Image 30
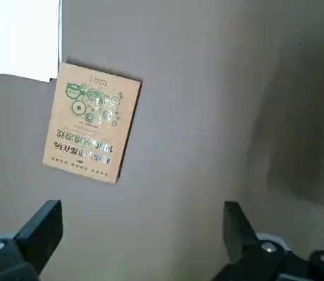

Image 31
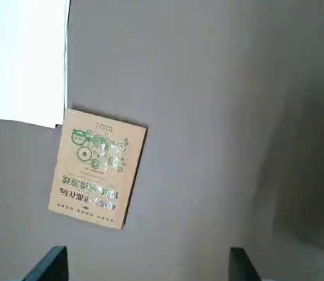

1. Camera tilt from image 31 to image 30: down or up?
Down
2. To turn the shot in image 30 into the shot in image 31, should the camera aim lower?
No
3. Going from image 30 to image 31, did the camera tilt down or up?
Up
